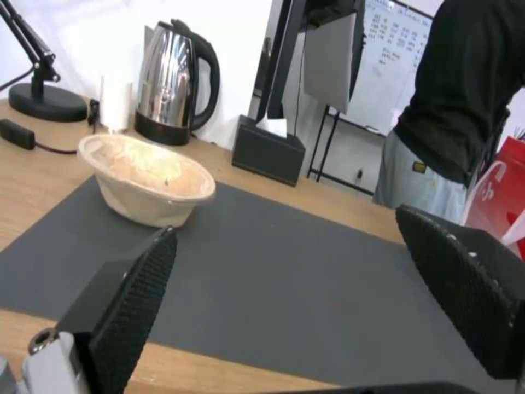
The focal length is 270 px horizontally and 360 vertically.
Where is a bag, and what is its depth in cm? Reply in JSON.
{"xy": [495, 208], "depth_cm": 51.8}
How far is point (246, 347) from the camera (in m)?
0.30
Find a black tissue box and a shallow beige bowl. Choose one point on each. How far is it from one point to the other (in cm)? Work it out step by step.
Black tissue box: at (268, 155), depth ≈ 75.8 cm
Shallow beige bowl: at (159, 179), depth ≈ 46.8 cm
Offset across the image ≈ 21.0 cm
Depth offset = 75.8 - 46.8 = 29.0 cm
Straight-line distance = sqrt(offset across the image^2 + depth offset^2) = sqrt(21.0^2 + 29.0^2) = 35.8 cm
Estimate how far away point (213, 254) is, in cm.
41.4
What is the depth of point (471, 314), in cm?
8.2
